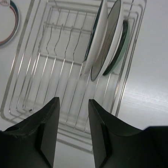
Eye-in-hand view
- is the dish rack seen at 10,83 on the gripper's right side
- Nope
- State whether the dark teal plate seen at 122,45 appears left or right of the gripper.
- Right
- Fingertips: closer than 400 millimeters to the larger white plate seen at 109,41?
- Yep
